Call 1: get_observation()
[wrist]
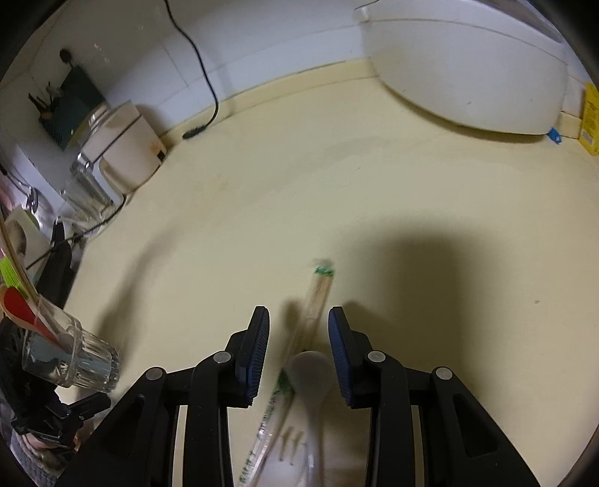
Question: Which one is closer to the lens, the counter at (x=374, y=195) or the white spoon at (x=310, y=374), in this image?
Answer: the white spoon

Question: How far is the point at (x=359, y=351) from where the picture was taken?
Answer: ~8.2 cm

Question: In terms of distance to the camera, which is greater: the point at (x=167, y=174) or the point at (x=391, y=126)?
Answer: the point at (x=167, y=174)

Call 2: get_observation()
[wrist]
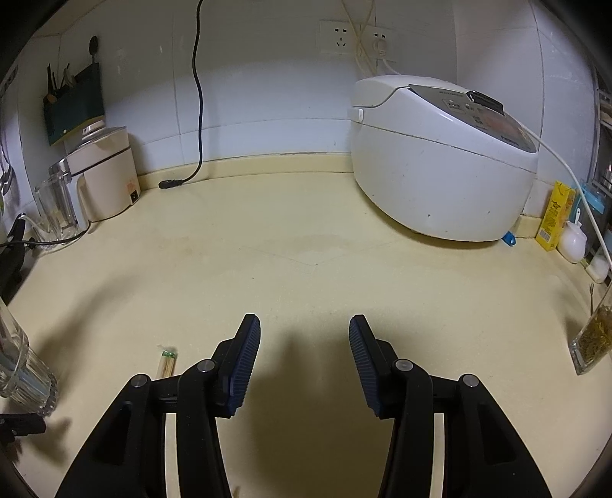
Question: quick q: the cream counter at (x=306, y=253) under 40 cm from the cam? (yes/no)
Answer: yes

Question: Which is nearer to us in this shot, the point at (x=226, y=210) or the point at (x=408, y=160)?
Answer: the point at (x=408, y=160)

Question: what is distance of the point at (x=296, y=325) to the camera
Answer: ~18.8 cm

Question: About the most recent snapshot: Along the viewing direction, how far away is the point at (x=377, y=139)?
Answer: ~24.8 cm

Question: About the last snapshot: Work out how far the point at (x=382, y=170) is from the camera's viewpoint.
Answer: ~26.2 cm

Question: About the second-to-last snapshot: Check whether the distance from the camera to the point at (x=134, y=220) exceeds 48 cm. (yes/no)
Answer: no

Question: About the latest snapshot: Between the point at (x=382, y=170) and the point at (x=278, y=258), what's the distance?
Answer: ~16.5 cm

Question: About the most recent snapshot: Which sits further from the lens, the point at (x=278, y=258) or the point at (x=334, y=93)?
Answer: the point at (x=334, y=93)

